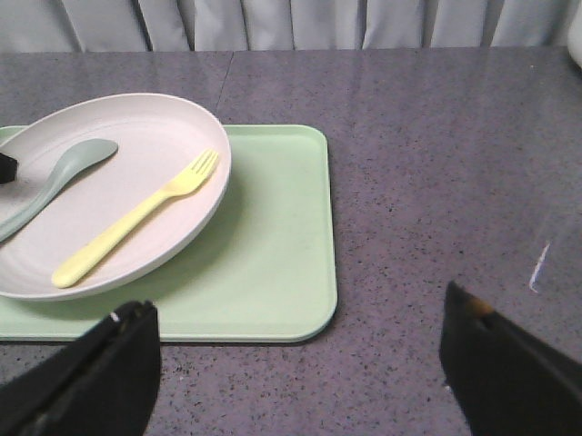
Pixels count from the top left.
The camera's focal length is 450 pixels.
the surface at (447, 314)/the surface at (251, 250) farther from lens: The surface at (251, 250).
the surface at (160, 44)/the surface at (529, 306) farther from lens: The surface at (160, 44).
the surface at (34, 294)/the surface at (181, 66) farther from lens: The surface at (181, 66).
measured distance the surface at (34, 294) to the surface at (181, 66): 17 inches.
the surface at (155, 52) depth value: 27 inches.
